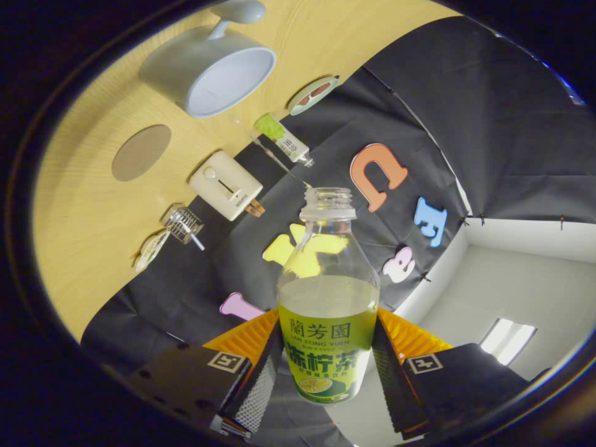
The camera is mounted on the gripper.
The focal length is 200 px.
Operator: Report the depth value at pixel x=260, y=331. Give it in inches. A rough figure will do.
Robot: 4 inches
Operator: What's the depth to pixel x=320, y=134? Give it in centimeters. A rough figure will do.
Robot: 76 centimeters
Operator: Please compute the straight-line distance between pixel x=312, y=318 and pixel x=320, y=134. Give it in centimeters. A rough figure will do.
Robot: 83 centimeters
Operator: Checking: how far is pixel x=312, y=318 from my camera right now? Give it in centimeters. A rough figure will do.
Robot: 9 centimeters
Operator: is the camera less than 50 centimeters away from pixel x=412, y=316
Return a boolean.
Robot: False
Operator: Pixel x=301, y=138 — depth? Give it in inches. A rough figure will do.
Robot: 30 inches
